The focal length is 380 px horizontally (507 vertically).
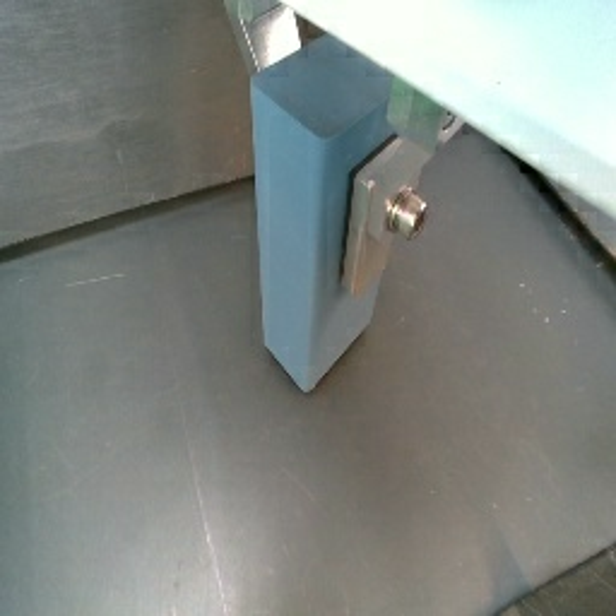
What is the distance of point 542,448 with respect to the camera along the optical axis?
0.175 meters

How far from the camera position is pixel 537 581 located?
0.492ft

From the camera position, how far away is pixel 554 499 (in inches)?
6.47

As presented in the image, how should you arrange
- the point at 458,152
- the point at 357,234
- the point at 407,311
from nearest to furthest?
the point at 357,234, the point at 407,311, the point at 458,152

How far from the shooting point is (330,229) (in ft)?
0.445

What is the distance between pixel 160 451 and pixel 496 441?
0.506 feet

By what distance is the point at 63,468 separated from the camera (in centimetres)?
16.0

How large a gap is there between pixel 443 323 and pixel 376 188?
0.329ft

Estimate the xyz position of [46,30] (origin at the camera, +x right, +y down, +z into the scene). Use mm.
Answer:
(-132, -109, 194)

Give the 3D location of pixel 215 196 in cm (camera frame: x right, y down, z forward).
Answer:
(-5.4, -5.5, 23.9)

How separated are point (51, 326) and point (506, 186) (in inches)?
11.30

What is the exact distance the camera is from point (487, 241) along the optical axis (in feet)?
0.765

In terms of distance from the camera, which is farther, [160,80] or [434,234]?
[434,234]

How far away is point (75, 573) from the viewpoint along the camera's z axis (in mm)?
143

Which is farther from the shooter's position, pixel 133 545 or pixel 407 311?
pixel 407 311

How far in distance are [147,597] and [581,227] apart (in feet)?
0.924

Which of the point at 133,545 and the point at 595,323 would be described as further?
the point at 595,323

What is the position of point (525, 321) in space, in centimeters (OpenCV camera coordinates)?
(12.5, 0.4, 20.8)

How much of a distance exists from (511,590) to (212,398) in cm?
13.9

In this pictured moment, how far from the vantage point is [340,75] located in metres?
0.124

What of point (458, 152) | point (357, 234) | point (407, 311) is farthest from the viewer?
point (458, 152)

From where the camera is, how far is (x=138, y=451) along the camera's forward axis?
0.542 feet

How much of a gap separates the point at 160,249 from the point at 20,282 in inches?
2.90
